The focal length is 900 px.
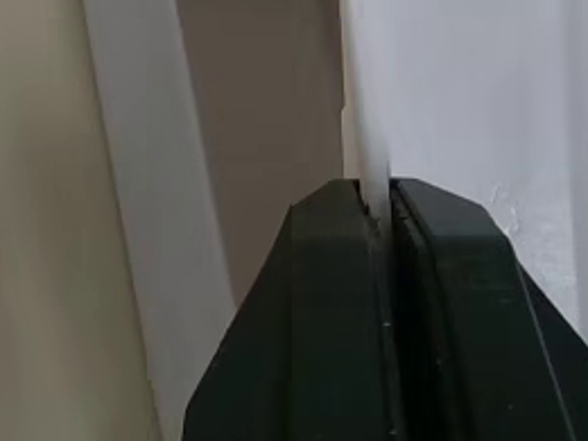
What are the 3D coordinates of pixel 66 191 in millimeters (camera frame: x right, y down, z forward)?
(-36, -5, 143)

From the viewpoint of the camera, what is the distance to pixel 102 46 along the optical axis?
0.502 feet

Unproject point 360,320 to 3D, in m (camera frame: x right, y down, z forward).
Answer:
(0.005, 0.008, 0.069)

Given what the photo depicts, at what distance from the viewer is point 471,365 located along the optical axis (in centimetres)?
6.6

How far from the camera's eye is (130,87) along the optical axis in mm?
155

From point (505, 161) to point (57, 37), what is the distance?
7.7 cm

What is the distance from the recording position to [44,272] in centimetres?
13.7

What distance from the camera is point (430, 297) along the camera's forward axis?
7.2 centimetres

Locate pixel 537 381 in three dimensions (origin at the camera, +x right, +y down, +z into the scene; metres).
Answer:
(0.018, 0.012, 0.065)

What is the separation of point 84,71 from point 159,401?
57mm

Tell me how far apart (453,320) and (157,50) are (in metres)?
0.106

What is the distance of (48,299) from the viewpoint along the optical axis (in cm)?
13.7

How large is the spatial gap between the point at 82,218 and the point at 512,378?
0.094m

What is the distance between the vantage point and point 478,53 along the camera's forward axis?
0.138 meters

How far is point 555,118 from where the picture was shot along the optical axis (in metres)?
0.152

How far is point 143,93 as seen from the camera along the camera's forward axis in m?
0.157
